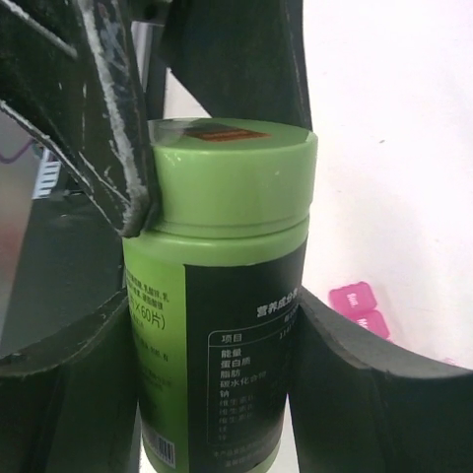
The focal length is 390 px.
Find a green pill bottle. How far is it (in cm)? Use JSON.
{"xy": [215, 273], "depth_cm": 8.6}
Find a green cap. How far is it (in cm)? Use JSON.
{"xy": [235, 177], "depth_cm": 7.7}
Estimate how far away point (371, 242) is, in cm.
40.4
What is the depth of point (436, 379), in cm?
4.3
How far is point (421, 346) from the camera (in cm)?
35.6
